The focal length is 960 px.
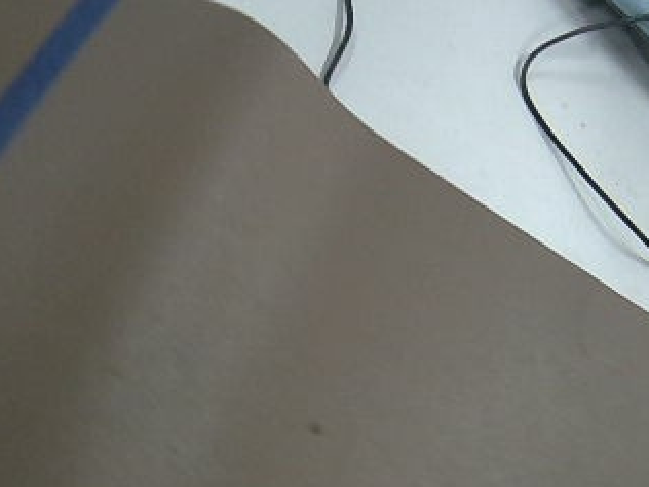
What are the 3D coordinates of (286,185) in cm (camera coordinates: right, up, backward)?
(-1.2, 1.9, -31.9)

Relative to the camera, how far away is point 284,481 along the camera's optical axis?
0.267m

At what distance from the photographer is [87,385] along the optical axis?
0.840 ft

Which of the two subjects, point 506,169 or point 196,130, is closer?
point 196,130

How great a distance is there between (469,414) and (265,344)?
7.2 cm

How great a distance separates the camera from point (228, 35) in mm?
335

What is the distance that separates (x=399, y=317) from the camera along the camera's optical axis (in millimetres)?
313

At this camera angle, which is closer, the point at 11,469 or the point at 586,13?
the point at 11,469

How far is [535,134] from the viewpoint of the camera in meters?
0.555

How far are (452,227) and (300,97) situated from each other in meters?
0.070

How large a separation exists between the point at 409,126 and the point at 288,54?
18.2cm

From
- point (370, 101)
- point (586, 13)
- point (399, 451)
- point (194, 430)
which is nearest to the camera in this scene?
point (194, 430)

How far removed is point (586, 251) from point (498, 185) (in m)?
0.062

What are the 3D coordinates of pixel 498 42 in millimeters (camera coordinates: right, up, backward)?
(104, 120, -583)

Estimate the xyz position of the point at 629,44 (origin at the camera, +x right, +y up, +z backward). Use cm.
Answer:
(20.1, 13.1, -64.2)

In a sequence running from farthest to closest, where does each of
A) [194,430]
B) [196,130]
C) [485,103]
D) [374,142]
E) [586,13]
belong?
[586,13]
[485,103]
[374,142]
[196,130]
[194,430]

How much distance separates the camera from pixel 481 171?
1.712 feet

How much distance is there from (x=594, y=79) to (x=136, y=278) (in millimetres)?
414

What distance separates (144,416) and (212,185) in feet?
0.267

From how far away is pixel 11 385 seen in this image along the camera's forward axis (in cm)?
24.7

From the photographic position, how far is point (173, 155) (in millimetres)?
305

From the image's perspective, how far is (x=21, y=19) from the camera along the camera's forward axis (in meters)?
0.306

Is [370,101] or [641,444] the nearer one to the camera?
[641,444]
